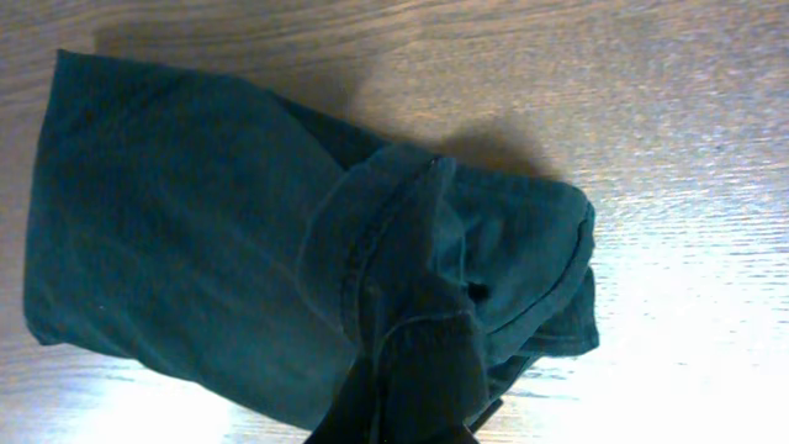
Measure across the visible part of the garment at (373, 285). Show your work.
Real size ≈ 26.8 cm
Edges: (34, 177), (582, 353)
Apparent size = √((582 − 34)² + (353 − 177)²) = 576 px
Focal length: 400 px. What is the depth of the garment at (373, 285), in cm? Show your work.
Depth = focal length × real size / apparent size = 400 × 26.8 / 576 = 18.6 cm
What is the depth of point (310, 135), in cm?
17.6
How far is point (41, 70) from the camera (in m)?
0.21
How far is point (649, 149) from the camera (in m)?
0.16
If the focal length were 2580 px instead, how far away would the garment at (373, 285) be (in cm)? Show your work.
Depth = focal length × real size / apparent size = 2580 × 26.8 / 576 = 120.0 cm
